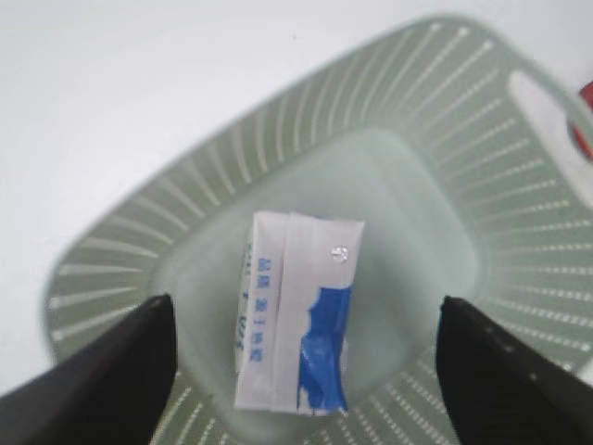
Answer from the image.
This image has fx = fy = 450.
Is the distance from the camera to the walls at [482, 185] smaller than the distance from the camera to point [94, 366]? no
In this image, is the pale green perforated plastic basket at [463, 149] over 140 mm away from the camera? yes
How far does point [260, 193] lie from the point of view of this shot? 25.5 cm
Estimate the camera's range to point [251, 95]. 26.3 cm
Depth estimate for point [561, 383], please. 7.9 cm
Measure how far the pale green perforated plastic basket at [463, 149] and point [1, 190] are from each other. 24.7 cm
